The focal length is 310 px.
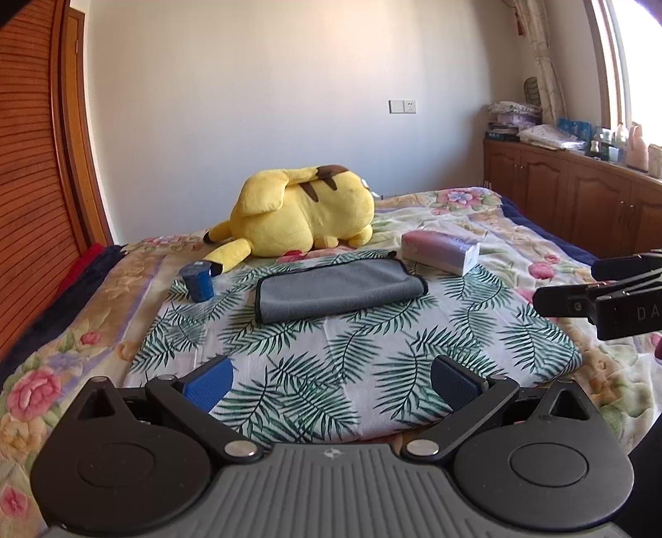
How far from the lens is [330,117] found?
1.522 meters

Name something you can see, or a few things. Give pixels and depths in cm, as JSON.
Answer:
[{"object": "yellow plush toy", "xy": [301, 211], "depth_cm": 74.8}, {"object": "grey towel", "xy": [337, 293], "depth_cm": 52.4}, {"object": "tissue pack", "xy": [440, 251], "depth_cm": 58.0}, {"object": "blue cup", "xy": [198, 283], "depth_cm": 54.1}, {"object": "palm-leaf cloth", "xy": [356, 360], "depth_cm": 39.2}]

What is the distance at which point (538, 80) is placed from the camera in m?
1.208

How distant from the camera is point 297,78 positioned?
4.545 ft

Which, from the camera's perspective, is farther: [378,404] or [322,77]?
[322,77]

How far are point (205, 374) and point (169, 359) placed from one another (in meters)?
0.371

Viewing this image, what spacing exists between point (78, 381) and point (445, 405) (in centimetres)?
53.3

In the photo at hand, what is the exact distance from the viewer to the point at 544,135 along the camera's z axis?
120.2 centimetres

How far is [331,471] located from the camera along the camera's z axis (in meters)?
0.054

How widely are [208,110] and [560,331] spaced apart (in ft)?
5.811

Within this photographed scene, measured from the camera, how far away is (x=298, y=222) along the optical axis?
0.743m

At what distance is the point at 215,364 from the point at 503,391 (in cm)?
11.0

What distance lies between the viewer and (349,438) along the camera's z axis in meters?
0.286

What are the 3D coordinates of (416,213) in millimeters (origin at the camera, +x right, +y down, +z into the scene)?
(269, -242, 976)

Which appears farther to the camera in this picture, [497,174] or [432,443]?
[497,174]

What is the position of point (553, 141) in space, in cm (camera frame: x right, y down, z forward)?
(110.3, -73.1, 112.7)

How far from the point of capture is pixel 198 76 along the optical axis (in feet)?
4.160
